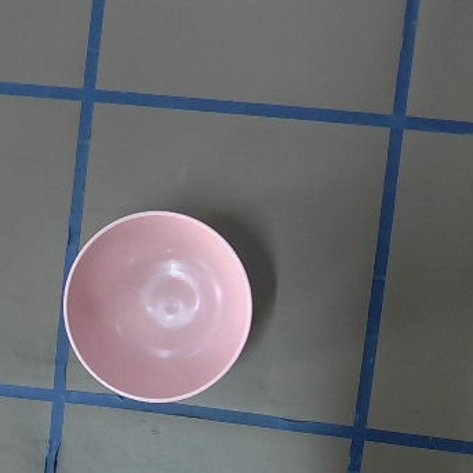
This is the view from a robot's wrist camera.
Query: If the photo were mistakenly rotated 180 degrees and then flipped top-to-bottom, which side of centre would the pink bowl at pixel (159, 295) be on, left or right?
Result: right
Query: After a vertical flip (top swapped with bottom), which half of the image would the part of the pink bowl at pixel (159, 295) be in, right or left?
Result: left
